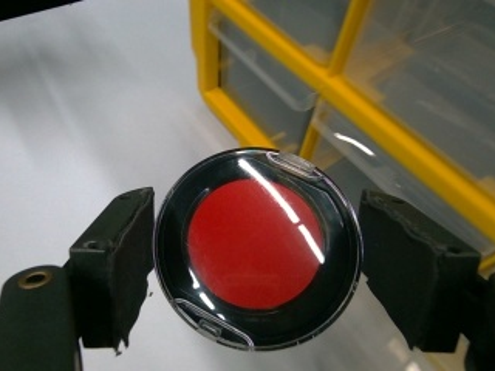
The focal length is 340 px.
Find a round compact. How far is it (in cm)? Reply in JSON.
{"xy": [257, 240], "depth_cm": 8.2}
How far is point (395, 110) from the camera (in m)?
0.171
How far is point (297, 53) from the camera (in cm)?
20.7
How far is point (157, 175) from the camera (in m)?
0.299
